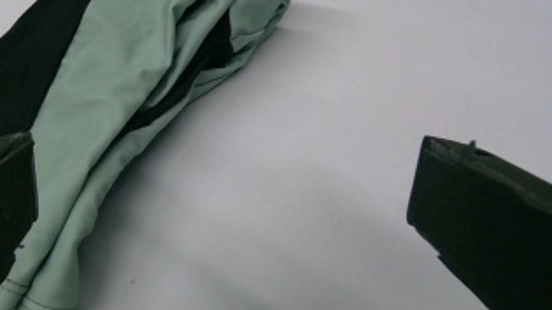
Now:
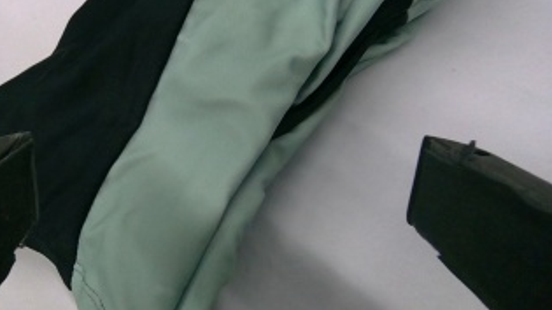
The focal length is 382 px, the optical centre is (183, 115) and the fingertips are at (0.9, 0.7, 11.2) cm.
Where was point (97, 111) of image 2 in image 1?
out of view
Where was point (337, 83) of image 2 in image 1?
[183, 92]
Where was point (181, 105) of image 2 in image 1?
[61, 108]
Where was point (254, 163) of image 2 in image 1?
[112, 142]
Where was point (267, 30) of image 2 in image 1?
[127, 54]
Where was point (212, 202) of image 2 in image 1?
[78, 169]
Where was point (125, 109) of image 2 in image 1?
[19, 116]
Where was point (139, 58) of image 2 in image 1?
[32, 78]
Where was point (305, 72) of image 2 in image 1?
[153, 81]
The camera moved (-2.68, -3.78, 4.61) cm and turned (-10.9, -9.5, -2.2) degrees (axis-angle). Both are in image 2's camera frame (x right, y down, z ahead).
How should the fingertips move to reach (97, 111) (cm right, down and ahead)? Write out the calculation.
Match in image 1: out of view, so can't triangulate
Depth ≈ 16.3 cm
Right of the camera = (x - centre x) * depth / focal length = (97 - 183) * 16.3 / 382 = -3.7 cm
Down from the camera = (y - centre y) * depth / focal length = (111 - 115) * 16.3 / 382 = -0.2 cm
From the fingertips = (right, down, depth) - fingertips = (-3.7, -0.2, 16.3) - (0.9, 0.7, 11.2) = (-4.6, -0.9, 5.1) cm
Would closing now pinch that exact spot? no
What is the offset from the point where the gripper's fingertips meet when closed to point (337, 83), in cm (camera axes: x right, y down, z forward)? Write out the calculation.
Match in image 1: (183, 92)
Lens distortion: small
With the camera's turn undone = (183, 92) rotated by (10.9, 9.5, 2.2) degrees = (250, 18)
Parallax in x = 250 - 337 = -87 px
Pixels from centre = 250 - 183 = 67 px
Depth = (focal length * move right - pixels from centre * move ahead) / parallax = (382 * (-2.68) - 67 * 4.61) / (-87) = (-1023.76 - 308.87) / (-87) = -1332.63 / (-87) = 15.3 cm
Right of the camera = (x - centre x) * depth / focal length = (337 - 183) * 15.3 / 382 = 6.2 cm
Down from the camera = (y - centre y) * depth / focal length = (83 - 115) * 15.3 / 382 = -1.3 cm
From the fingertips = (right, down, depth) - fingertips = (6.2, -1.3, 15.3) - (0.9, 0.7, 11.2) = (5.3, -2.0, 4.1) cm
Would closing now pinch that exact spot? no
